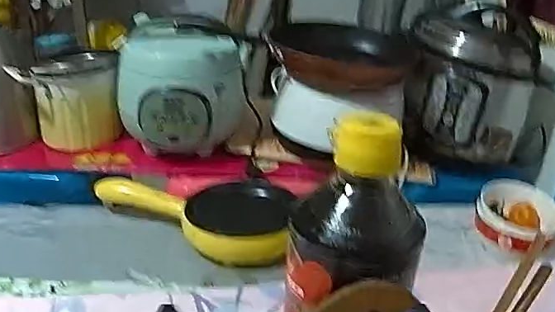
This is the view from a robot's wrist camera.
Laying a cloth over one half of the frame, left or right, which half leaves the rice cooker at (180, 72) uncovered?
=> right
To put the rice cooker at the image centre by turning the camera, should the camera turn right or left?
=> left
